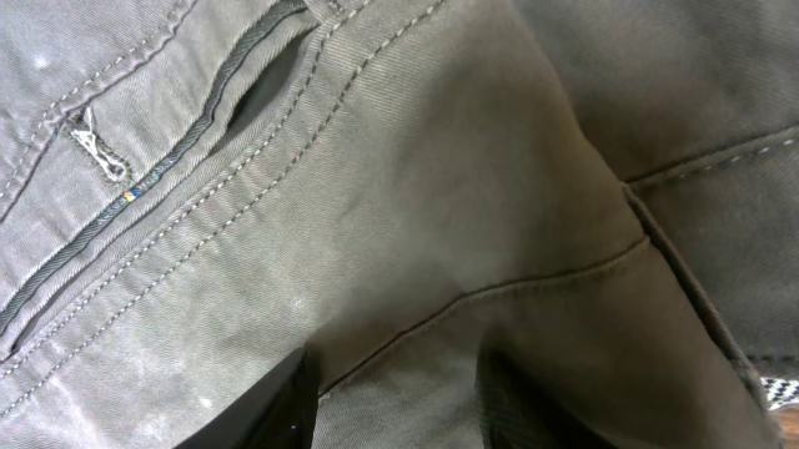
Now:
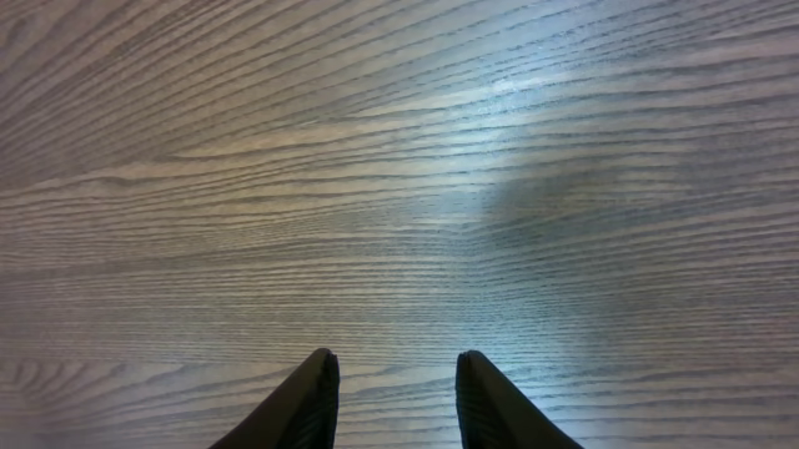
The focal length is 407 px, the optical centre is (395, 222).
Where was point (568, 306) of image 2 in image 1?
out of view
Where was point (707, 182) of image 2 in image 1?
out of view
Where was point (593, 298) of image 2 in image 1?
out of view
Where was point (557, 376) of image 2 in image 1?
out of view
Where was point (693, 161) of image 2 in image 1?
out of view
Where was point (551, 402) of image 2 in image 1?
out of view
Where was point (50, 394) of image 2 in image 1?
out of view
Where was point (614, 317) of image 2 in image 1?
out of view
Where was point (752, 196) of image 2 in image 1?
out of view
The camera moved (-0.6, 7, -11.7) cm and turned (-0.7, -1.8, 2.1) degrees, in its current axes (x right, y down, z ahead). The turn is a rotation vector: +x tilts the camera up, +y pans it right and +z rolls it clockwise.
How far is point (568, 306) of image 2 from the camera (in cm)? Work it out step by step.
In image 1: out of view, so can't triangulate
Estimated depth ≈ 22.5 cm
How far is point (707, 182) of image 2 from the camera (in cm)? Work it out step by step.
In image 1: out of view, so can't triangulate
Estimated depth ≈ 19.2 cm
